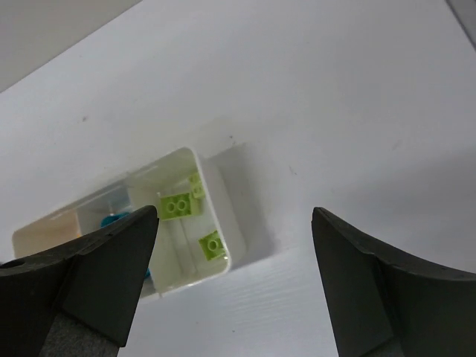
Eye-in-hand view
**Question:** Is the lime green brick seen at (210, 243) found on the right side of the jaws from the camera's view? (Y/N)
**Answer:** N

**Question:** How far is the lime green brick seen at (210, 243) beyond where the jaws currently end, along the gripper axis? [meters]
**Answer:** 0.088 meters

